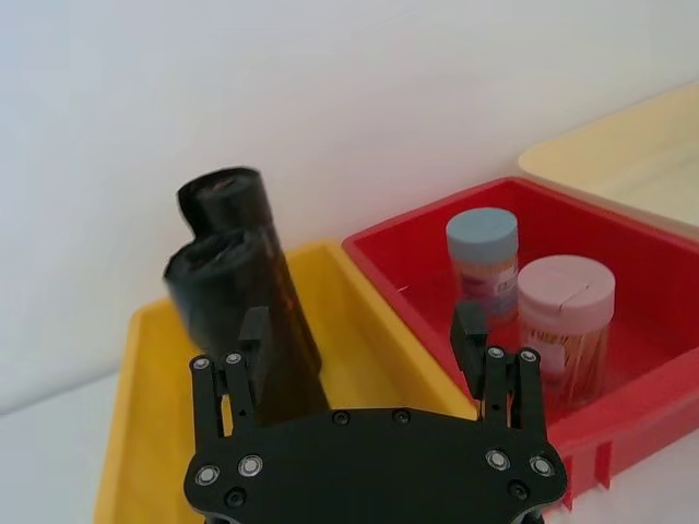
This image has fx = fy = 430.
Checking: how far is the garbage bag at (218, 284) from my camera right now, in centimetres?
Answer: Estimated at 16.9 centimetres.
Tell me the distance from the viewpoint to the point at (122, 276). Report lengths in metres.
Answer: 0.350 metres, roughly.
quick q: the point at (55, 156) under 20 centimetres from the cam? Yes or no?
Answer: No
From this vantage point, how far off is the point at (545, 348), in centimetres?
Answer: 24.1 centimetres.
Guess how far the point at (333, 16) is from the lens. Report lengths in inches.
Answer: The camera is 13.0 inches from the point at (333, 16).
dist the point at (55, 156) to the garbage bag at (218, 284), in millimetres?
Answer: It comes to 215 millimetres.
